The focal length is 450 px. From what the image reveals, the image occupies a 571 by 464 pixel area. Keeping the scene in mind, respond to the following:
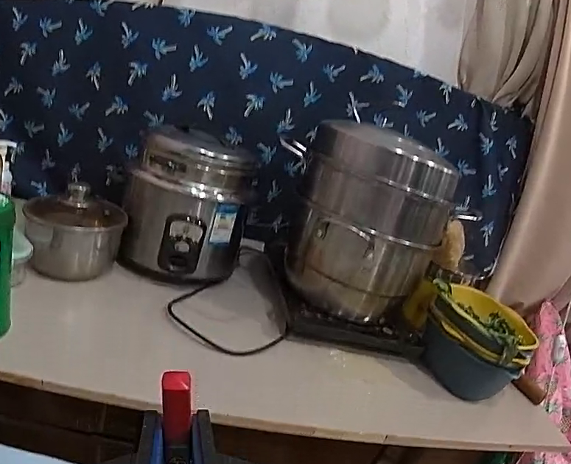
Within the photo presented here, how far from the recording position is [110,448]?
655 millimetres

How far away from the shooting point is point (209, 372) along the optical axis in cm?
60.2

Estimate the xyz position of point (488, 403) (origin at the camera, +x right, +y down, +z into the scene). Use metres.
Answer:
(0.415, 0.308, 0.781)

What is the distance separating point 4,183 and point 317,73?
735 millimetres

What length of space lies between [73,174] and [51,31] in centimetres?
36.2

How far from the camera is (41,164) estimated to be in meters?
0.995

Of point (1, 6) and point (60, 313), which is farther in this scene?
point (1, 6)

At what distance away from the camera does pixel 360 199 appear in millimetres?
734

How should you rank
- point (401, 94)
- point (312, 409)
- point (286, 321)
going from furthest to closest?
point (401, 94), point (286, 321), point (312, 409)

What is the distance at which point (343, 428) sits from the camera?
58.0 centimetres

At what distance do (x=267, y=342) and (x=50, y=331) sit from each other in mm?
347

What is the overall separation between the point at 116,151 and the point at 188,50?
0.291m

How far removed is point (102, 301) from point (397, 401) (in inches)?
20.16

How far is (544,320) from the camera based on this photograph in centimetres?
106.5

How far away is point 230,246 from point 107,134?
0.417 m

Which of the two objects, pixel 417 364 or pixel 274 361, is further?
pixel 417 364

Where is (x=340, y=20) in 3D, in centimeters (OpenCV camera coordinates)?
(16.7, -54.6, 108.3)

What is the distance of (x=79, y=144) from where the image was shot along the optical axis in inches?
38.63

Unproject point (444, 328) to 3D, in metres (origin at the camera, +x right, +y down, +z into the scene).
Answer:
(0.293, 0.161, 0.771)

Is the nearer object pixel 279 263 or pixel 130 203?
pixel 130 203

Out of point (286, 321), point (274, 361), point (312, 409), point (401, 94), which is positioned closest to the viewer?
point (312, 409)

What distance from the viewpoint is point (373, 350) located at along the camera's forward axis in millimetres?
820

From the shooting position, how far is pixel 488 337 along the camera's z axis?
2.318 ft
